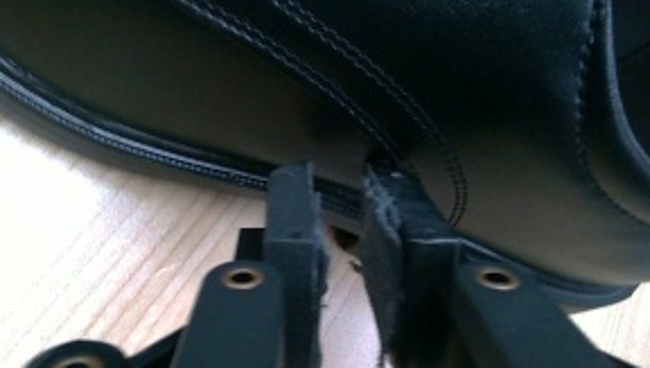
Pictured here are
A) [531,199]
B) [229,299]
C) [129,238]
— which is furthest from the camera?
[129,238]

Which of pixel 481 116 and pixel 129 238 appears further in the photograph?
pixel 129 238

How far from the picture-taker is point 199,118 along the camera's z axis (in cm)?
9.5

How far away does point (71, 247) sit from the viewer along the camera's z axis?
0.384 feet

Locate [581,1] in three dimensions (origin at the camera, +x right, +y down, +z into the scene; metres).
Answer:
(0.033, -0.024, 0.066)

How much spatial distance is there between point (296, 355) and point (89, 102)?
6.7 cm

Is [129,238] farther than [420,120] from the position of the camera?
Yes

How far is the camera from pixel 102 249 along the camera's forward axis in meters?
0.12

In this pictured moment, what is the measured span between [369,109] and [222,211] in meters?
0.07

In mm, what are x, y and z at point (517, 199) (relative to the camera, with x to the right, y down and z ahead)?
(34, 3, 89)

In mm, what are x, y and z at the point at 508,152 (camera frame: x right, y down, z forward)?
(29, -5, 81)

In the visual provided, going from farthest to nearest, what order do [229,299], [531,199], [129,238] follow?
[129,238] > [531,199] > [229,299]

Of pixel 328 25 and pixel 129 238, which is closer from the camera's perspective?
pixel 328 25

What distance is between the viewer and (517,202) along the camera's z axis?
0.293 feet

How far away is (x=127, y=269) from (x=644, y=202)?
110 millimetres

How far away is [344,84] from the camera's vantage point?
0.08 meters

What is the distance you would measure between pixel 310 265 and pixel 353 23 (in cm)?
3.7

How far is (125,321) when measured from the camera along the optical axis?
118mm

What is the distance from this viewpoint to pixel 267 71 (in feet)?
0.27

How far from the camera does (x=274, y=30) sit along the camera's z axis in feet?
0.25

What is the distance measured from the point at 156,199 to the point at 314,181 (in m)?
0.05

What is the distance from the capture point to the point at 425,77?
7.6 cm

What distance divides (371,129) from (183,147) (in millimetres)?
44
